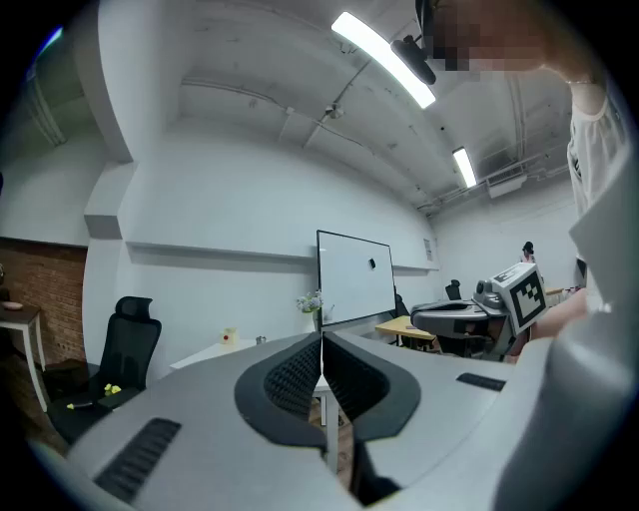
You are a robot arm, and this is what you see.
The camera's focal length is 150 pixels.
Is the point at (x=394, y=169) at a shallower depth than the point at (x=195, y=216)? Reply YES or NO.
=> NO
Is the point at (x=234, y=136) at a shallower depth than the point at (x=334, y=175)? Reply YES or NO.
=> YES
Is the point at (x=243, y=310) at a shallower depth than the point at (x=457, y=237)? Reply YES or NO.
=> YES
Depth reading at the point at (x=251, y=141)? Reply in plain English.
=> Approximately 1.60 meters.
I'm wondering how far the point at (x=394, y=169) is from the point at (x=334, y=175). Reply in plain English.
=> 1.28 meters or so.
How far apart are the point at (x=195, y=216) and the point at (x=251, y=141) in real space, point to point? Reply in plain English.
=> 1.26 meters
